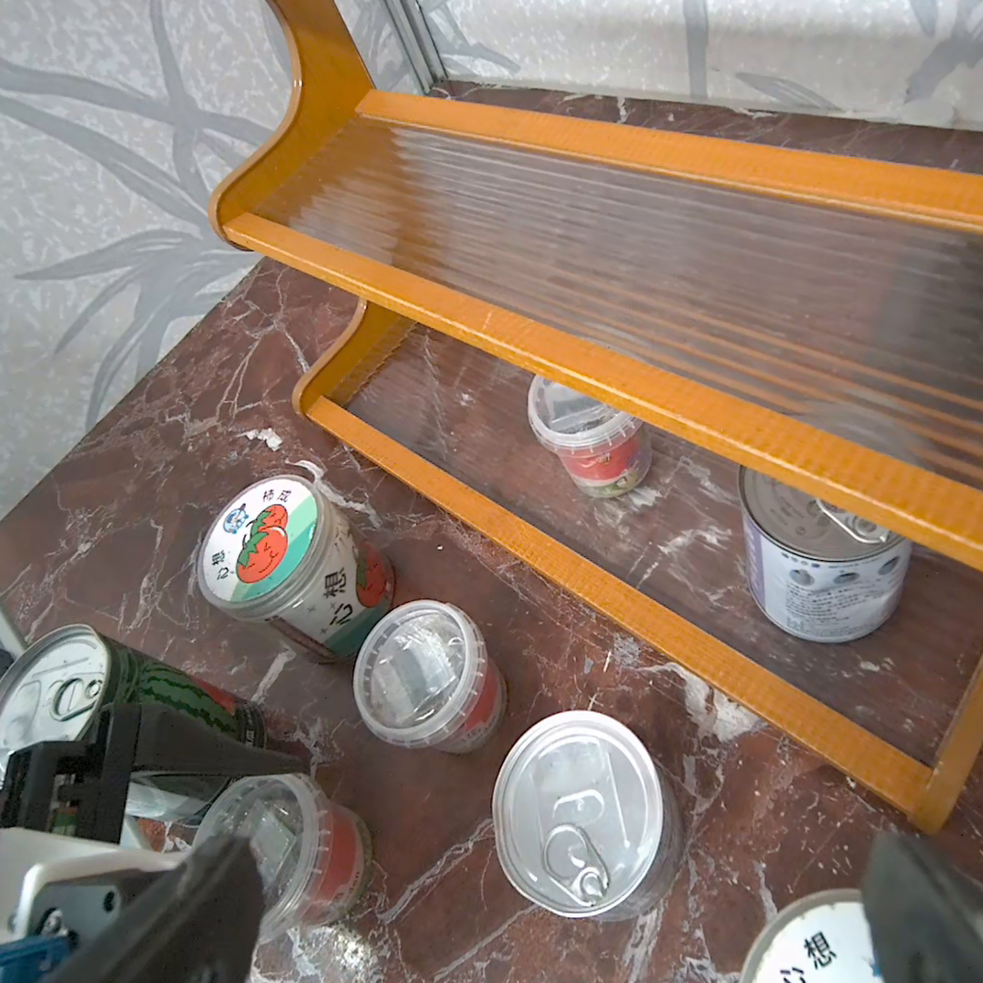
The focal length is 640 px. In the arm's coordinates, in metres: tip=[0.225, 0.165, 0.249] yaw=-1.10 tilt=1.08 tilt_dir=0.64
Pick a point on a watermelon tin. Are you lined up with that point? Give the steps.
Watermelon tin: at (61, 702)
Spot straight below the gripper: (725, 931)
Error right in the picture ~ -0.298 m
Error up in the picture ~ 0.084 m
Picture right, in the arm's axes = (cos(yaw), sin(yaw)) = (cos(-1.10), sin(-1.10)) = (0.454, -0.891)
Picture up, in the arm's axes = (-sin(yaw), cos(yaw)) = (0.891, 0.454)
Move = error right * picture right + error up * picture up = -0.298 * (0.454, -0.891) + 0.084 * (0.891, 0.454) = (-0.060, 0.304) m
Goal = tip + move = (0.225, 0.165) + (-0.060, 0.304) = (0.165, 0.469) m
Length of the move = sqrt((-0.060)**2 + 0.304**2) = 0.310 m
Lined up (within 0.02 m)? 0.310 >= 0.02, so no
